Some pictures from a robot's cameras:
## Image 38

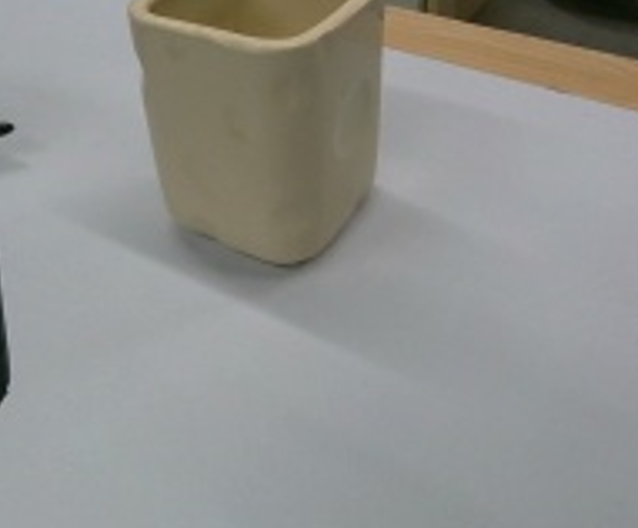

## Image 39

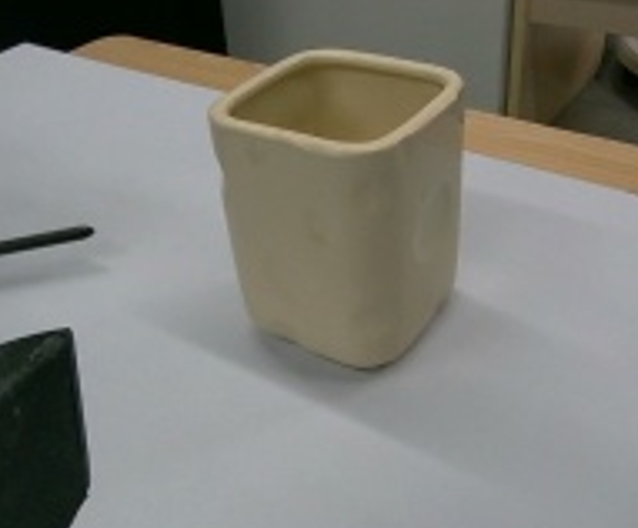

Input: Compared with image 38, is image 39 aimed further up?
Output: yes
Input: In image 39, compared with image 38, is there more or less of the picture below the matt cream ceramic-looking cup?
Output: less
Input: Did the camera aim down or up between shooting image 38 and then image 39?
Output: up
